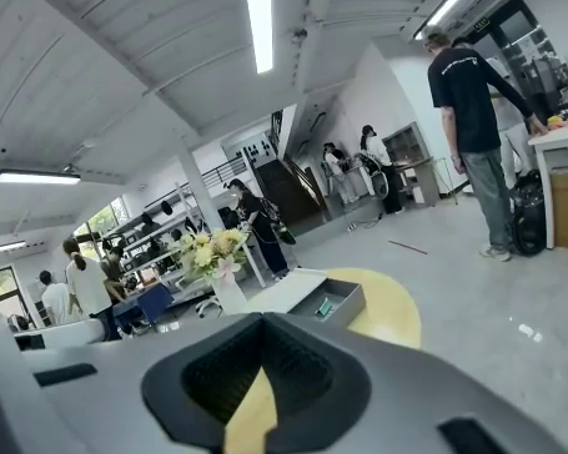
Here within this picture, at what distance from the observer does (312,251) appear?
322.8 centimetres

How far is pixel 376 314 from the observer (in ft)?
1.213

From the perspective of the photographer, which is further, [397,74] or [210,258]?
[397,74]

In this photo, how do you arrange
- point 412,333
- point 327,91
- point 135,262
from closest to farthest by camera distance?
point 412,333, point 135,262, point 327,91

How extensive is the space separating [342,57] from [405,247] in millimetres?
3110

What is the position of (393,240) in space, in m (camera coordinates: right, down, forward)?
(1.405, 0.170, 2.251)

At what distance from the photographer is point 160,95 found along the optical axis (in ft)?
5.325

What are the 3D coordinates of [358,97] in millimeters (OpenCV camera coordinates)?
(1560, -2576, 3235)

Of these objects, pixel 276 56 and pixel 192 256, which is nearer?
pixel 192 256

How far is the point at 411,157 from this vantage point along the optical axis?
2788mm

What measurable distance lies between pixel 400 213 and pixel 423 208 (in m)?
0.397

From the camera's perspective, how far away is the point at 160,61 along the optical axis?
1.274 m

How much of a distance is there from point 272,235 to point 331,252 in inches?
37.51

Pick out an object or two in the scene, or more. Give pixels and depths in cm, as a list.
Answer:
- box (330, 304): 44.9 cm

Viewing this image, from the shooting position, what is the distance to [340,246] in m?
2.863

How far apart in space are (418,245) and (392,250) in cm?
29.8

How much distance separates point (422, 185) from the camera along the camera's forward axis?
8.241ft

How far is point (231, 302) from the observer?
1.612 ft
